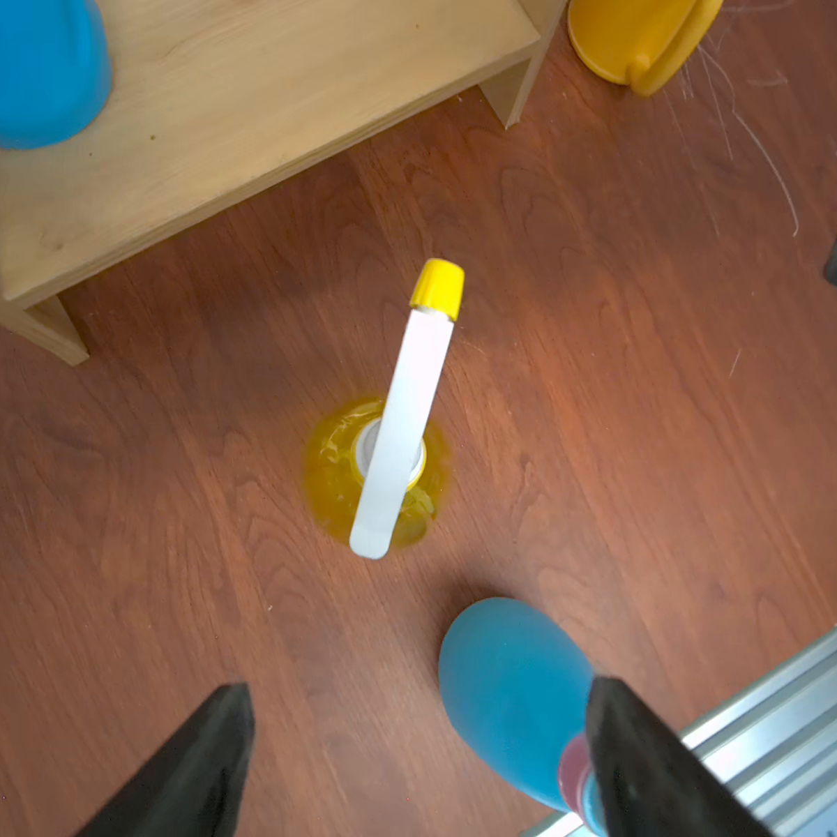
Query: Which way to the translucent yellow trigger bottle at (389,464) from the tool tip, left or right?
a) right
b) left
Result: b)
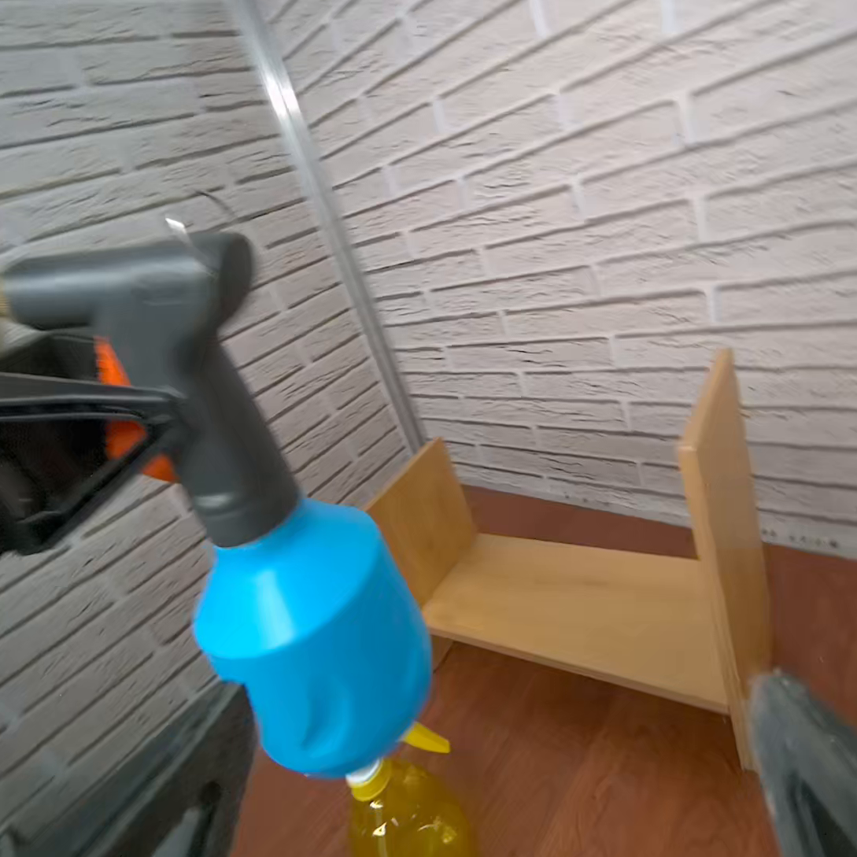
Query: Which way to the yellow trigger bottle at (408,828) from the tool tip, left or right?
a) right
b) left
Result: b)
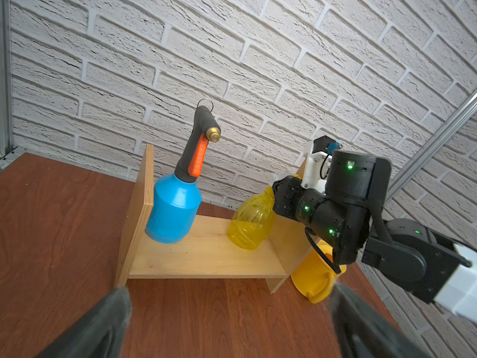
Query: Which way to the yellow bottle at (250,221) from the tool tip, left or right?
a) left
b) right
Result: b)
